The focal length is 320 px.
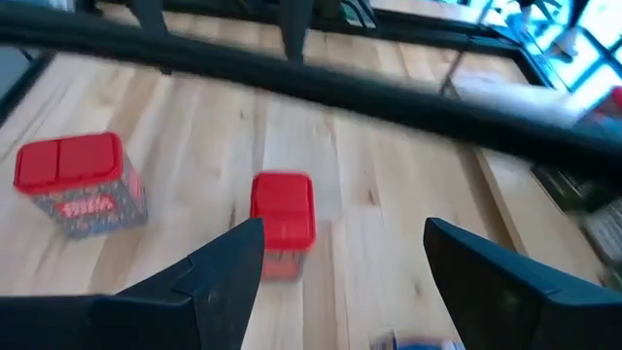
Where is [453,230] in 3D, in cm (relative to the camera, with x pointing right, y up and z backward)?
(4.0, -1.6, -9.1)

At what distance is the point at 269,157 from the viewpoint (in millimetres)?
363

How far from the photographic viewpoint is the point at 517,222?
1.016 ft

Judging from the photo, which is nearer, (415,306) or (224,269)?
(224,269)

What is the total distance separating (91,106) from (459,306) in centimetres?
43.1

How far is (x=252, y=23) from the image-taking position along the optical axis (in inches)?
20.50

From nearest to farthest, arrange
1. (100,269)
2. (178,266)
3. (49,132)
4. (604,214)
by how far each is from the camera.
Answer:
(178,266), (100,269), (604,214), (49,132)

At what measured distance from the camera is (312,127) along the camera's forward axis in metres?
0.40

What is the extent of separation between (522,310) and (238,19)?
569mm

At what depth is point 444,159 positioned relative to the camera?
407 mm

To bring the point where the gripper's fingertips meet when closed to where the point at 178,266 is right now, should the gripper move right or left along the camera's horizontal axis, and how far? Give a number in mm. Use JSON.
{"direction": "left", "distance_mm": 41}

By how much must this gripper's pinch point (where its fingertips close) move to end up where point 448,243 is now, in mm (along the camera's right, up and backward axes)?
(27, 0, 20)

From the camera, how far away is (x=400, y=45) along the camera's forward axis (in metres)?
0.56

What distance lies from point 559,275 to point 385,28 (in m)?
0.57

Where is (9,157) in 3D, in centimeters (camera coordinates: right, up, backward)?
(-30.8, 2.0, -31.2)

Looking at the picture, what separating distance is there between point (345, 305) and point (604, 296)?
24.3 cm

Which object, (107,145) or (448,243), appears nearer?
(448,243)

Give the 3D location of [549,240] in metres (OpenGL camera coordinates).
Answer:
(0.226, -0.062, -0.302)

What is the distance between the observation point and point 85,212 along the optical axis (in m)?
0.25

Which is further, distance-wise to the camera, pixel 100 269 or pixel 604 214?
pixel 604 214

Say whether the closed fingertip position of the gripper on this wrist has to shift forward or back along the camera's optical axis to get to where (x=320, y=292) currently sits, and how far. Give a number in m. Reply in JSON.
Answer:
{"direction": "forward", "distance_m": 0.174}

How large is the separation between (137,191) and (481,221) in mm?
360

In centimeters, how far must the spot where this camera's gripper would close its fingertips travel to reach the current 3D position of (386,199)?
25.5

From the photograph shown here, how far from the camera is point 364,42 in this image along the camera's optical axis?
541mm

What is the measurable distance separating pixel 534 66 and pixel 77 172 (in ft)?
2.22

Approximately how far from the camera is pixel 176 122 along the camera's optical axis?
37.2 cm

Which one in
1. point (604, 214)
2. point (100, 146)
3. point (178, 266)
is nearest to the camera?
point (178, 266)
